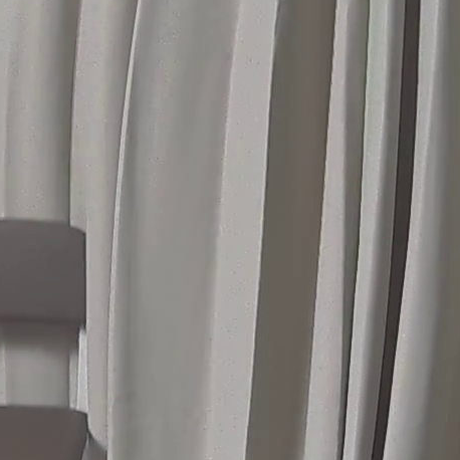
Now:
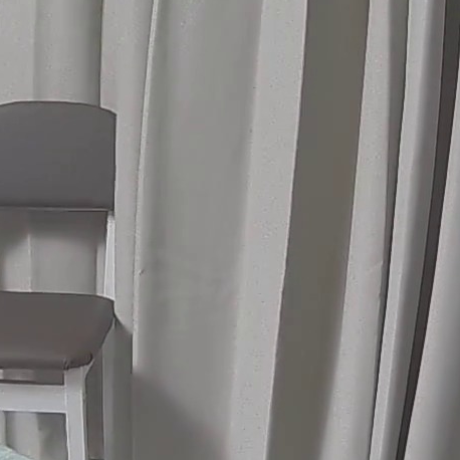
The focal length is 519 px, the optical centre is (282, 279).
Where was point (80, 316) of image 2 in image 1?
[56, 437]
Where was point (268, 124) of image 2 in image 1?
[231, 262]
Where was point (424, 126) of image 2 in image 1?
[375, 278]
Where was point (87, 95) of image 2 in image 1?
[58, 212]
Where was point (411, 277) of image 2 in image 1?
[365, 416]
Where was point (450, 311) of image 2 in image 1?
[402, 446]
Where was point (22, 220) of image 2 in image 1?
out of view
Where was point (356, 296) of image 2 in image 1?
[315, 430]
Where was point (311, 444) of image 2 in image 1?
out of view
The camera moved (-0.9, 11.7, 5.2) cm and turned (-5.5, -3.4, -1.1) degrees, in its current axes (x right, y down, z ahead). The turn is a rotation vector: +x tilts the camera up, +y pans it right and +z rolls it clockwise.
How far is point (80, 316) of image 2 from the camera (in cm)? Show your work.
Same point in image 1: (56, 437)
Lens distortion: too large to triangulate
Estimated depth ≈ 80.5 cm
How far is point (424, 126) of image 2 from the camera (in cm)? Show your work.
Same point in image 1: (375, 278)
Lens distortion: too large to triangulate
Estimated depth ≈ 57.4 cm
